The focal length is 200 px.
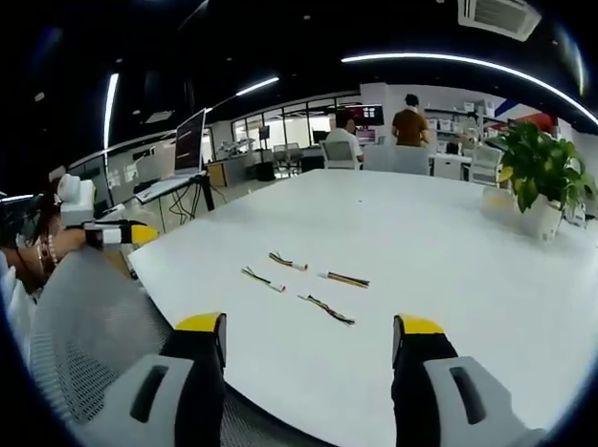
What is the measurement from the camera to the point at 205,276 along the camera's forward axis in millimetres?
346

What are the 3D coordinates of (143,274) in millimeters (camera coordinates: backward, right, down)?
(-361, -365, 116)

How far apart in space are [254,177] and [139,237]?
223.40 inches

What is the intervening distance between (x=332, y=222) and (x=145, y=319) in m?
0.464

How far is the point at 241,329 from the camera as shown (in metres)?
0.230

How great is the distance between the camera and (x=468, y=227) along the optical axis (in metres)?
0.388

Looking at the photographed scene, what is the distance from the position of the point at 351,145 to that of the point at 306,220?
6.578 feet

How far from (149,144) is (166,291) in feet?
22.461

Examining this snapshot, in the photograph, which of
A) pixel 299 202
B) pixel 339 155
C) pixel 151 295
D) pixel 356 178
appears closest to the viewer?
pixel 151 295

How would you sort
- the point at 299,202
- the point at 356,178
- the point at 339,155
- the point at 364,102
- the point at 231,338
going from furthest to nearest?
the point at 364,102 > the point at 339,155 > the point at 356,178 > the point at 299,202 > the point at 231,338

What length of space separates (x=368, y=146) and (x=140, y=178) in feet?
21.422

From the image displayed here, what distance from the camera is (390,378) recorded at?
14.2 cm

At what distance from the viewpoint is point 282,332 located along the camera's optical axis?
222 mm

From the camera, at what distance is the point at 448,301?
213 millimetres

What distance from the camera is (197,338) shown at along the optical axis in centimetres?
7.5

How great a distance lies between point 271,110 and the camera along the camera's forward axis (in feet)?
18.509

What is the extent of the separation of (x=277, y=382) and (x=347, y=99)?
636.6 cm

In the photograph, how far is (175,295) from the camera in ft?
0.969

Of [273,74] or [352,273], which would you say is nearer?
[352,273]

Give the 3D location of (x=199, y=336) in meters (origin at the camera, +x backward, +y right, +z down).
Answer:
(-0.077, -0.048, 0.054)

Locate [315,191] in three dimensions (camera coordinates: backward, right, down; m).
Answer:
(-0.810, 0.065, -0.130)

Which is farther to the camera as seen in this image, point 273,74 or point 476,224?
point 273,74
